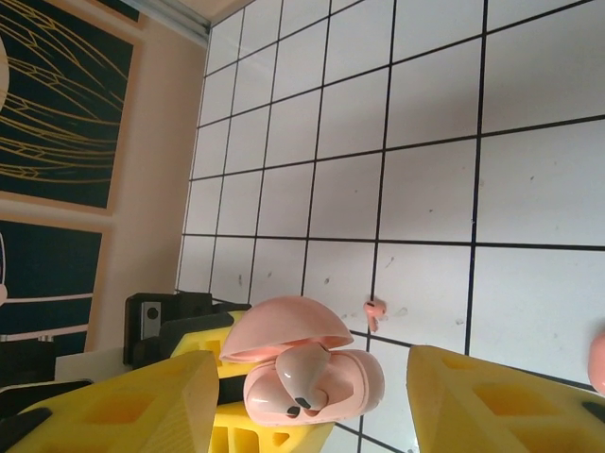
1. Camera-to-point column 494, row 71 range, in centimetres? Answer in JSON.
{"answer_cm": 33.9}
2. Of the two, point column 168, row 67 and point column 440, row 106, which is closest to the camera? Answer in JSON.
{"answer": "point column 440, row 106"}
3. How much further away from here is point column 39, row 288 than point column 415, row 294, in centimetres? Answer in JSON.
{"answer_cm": 22.1}
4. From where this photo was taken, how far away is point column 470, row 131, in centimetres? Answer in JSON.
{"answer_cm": 34.7}
